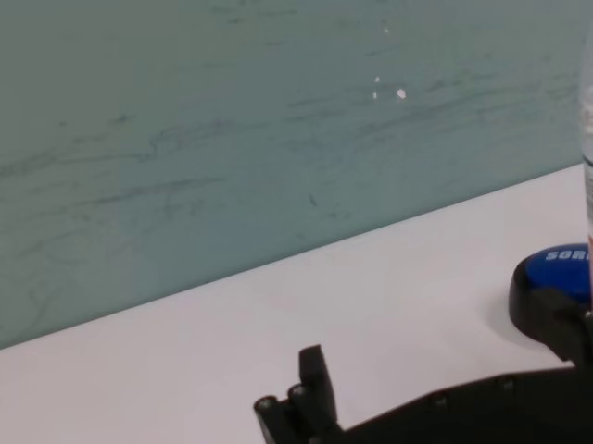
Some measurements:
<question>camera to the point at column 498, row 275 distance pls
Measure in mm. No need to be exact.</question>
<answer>Approximately 421 millimeters</answer>
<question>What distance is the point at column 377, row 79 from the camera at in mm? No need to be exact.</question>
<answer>Approximately 511 millimeters</answer>
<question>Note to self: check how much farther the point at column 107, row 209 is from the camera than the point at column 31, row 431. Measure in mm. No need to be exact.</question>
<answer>Approximately 112 millimeters</answer>
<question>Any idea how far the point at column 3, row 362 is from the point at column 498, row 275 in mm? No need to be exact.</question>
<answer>Approximately 401 millimeters</answer>
